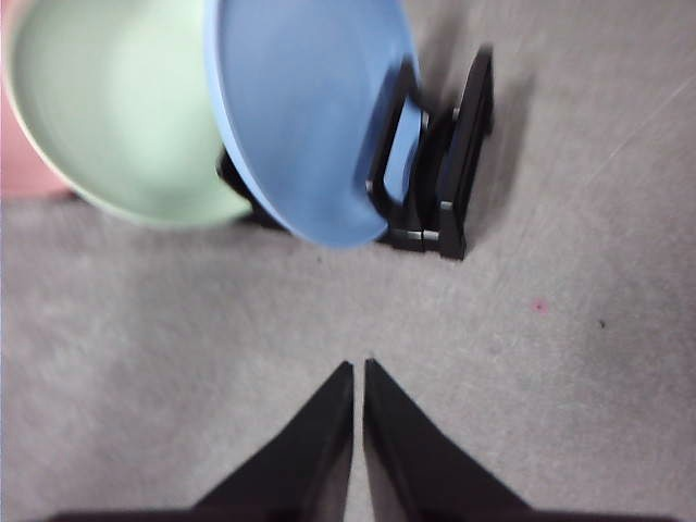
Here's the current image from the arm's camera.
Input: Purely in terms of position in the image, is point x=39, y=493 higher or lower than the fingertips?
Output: Lower
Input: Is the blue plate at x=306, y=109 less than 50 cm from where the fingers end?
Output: Yes
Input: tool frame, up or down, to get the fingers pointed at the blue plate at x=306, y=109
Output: Up
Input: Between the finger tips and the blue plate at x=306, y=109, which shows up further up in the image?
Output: The blue plate at x=306, y=109
